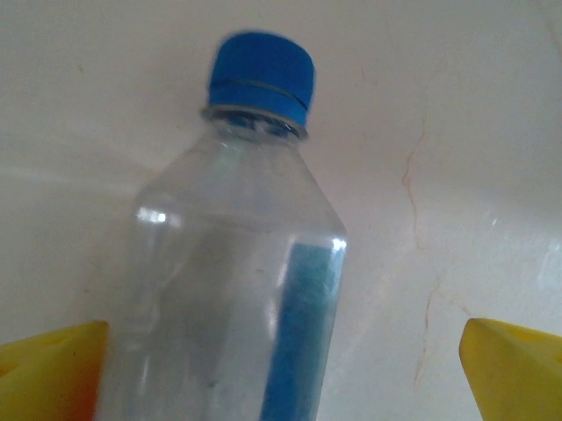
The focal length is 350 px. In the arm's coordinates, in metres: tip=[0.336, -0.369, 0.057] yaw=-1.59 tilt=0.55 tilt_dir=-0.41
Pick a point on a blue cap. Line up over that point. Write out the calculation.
Blue cap: pixel (262, 72)
Where the gripper would land: (265, 310)
Error right in the image ≈ -0.007 m
Error up in the image ≈ 0.069 m
Image right, in the arm's axes = (cos(yaw), sin(yaw)) = (cos(-1.59), sin(-1.59)) = (-0.019, -1.000)
Image up, in the arm's axes = (-sin(yaw), cos(yaw)) = (1.000, -0.019)
Move = error right × image right + error up × image up = -0.007 × (-0.019, -1.000) + 0.069 × (1.000, -0.019) = (0.069, 0.006) m
New position = tip + move = (0.336, -0.369) + (0.069, 0.006) = (0.405, -0.363) m
Length of the move = √(0.069² + 0.006²) = 0.069 m
Already lined up (within 0.02 m)? 0.069 ≥ 0.02, so no
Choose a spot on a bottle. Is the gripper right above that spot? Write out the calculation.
Bottle: pixel (239, 240)
Where the gripper would land: (265, 310)
Error right in the image ≈ -0.009 m
Error up in the image ≈ 0.026 m
Image right, in the arm's axes = (cos(yaw), sin(yaw)) = (cos(-1.59), sin(-1.59)) = (-0.019, -1.000)
Image up, in the arm's axes = (-sin(yaw), cos(yaw)) = (1.000, -0.019)
Move = error right × image right + error up × image up = -0.009 × (-0.019, -1.000) + 0.026 × (1.000, -0.019) = (0.026, 0.009) m
New position = tip + move = (0.336, -0.369) + (0.026, 0.009) = (0.362, -0.360) m
Length of the move = √(0.026² + 0.009²) = 0.028 m
Lined up (within 0.02 m)? 0.028 ≥ 0.02, so no
